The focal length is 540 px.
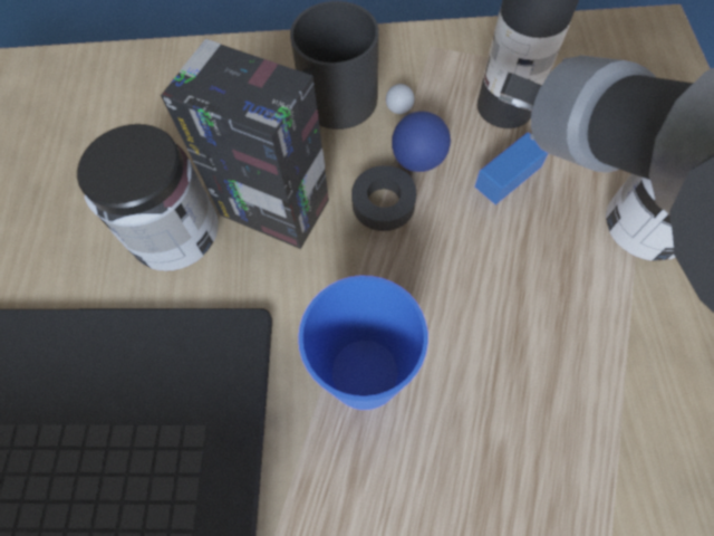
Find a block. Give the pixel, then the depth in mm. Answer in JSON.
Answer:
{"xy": [510, 169], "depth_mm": 494}

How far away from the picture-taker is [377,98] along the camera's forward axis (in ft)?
1.855

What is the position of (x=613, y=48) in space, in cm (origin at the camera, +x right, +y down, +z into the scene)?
(28.5, -24.4, 59.5)

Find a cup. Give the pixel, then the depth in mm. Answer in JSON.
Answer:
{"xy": [363, 341], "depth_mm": 455}

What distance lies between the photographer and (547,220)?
504 millimetres

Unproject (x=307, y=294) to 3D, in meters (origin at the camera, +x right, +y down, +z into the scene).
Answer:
(-0.044, 0.023, 0.480)

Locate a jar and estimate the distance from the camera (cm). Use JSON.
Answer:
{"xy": [148, 195], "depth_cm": 39.6}

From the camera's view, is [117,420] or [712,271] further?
[117,420]

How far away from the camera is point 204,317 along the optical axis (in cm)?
45.9

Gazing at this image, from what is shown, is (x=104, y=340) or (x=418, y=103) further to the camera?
(x=418, y=103)

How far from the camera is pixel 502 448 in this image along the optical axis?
420 millimetres

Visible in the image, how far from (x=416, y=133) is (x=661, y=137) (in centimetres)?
27.9

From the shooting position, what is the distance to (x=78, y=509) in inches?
15.61

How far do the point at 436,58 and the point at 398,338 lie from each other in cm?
34.2

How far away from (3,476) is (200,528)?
15.9cm

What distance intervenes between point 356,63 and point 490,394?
0.311m

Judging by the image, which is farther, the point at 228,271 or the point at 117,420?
the point at 228,271

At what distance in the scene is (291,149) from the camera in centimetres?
38.8

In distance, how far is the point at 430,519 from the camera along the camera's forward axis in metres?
0.400

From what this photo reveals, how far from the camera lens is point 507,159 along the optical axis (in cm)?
49.9
